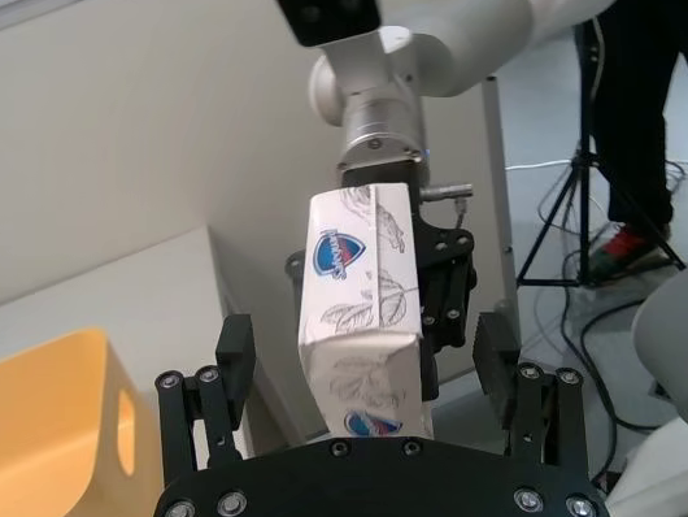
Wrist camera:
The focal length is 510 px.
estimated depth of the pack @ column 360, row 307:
5.4 inches
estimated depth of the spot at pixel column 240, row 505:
4.1 inches
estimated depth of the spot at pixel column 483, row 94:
38.4 inches
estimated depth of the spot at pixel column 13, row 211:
30.6 inches
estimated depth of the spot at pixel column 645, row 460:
32.0 inches
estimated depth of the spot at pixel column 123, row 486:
14.7 inches
